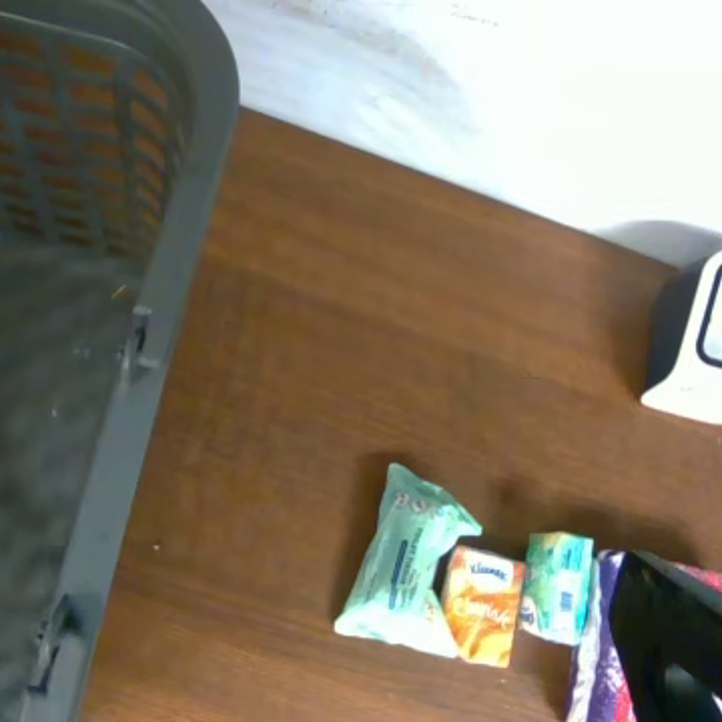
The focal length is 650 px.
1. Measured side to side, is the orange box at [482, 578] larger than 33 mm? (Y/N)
Y
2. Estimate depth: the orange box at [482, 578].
Looks like 18.8 in.
